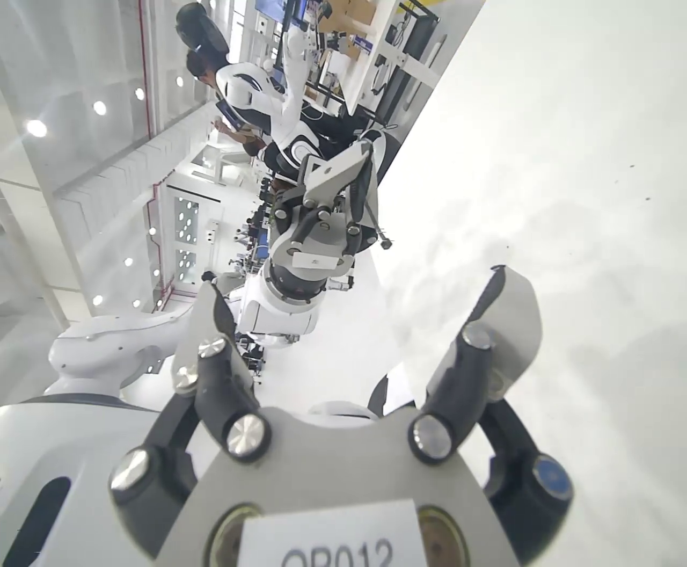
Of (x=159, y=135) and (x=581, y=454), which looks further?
(x=159, y=135)

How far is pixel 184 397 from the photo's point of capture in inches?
3.02

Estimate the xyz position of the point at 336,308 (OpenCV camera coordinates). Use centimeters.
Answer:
(-23.5, 40.9, 227.8)

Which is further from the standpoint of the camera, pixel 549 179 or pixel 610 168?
pixel 549 179

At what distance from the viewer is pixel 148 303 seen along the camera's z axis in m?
4.966

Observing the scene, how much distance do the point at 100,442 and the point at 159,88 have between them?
5838mm

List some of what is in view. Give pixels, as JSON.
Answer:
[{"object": "zip tie", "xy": [386, 244]}]

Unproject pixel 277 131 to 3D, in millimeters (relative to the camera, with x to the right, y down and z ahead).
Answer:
(-442, -706, 1254)

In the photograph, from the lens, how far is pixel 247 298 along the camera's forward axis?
0.279 meters

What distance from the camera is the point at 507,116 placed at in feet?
0.865

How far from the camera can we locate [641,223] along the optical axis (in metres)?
0.155

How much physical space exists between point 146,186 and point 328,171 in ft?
18.273

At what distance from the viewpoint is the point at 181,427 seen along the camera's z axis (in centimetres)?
7.3

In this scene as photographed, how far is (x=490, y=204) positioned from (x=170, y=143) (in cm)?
582.3

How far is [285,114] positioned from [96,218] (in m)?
4.228

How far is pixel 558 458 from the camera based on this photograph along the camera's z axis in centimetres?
16.7

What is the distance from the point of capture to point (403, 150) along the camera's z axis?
0.470 m

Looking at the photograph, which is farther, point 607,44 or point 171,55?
point 171,55
